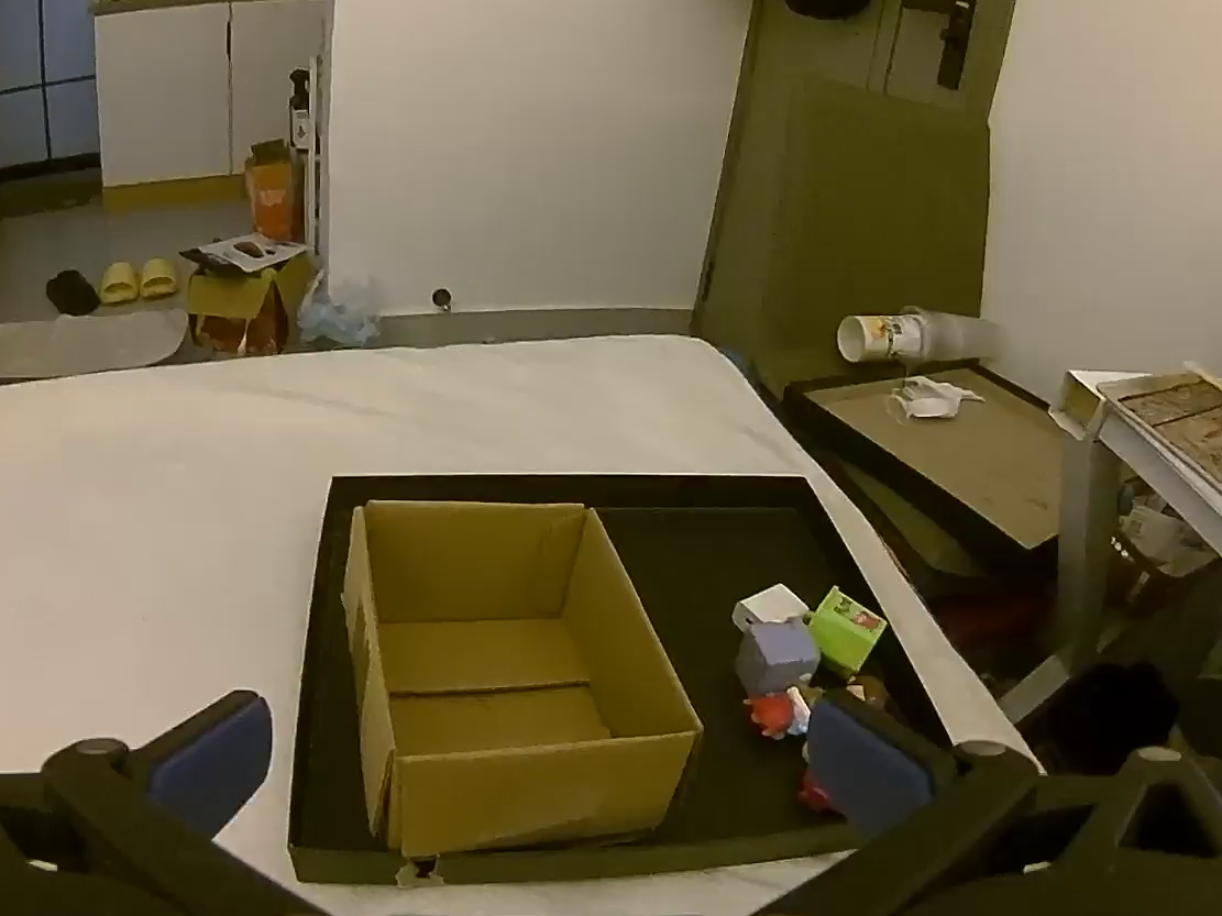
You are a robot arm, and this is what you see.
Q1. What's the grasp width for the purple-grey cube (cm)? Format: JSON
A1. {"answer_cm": 5.7}

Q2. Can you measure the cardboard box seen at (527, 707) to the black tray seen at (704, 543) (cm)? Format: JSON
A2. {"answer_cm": 24.2}

